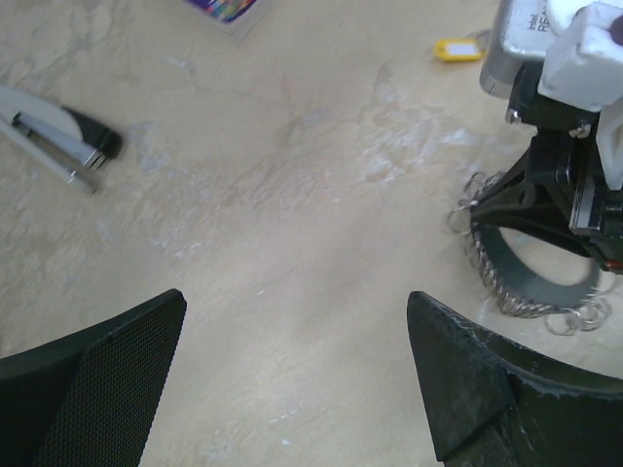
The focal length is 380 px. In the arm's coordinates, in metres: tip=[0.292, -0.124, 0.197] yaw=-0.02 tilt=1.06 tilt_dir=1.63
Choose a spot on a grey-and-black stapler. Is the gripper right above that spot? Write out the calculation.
Grey-and-black stapler: at (58, 131)
Going straight down, the gripper lands at: (332, 312)
Gap right in the picture ≈ -0.254 m
Gap up in the picture ≈ 0.164 m
Picture right, in the arm's axes = (cos(yaw), sin(yaw)) = (cos(-0.02), sin(-0.02)) = (1.000, -0.020)
Picture up, in the arm's axes = (-sin(yaw), cos(yaw)) = (0.020, 1.000)
Move = gap right * picture right + gap up * picture up = -0.254 * (1.000, -0.020) + 0.164 * (0.020, 1.000) = (-0.251, 0.169) m
Goal = tip + move = (0.292, -0.124) + (-0.251, 0.169) = (0.041, 0.045) m
Distance to move = sqrt((-0.251)^2 + 0.169^2) = 0.303 m
Lined up (within 0.02 m)? 0.303 >= 0.02, so no
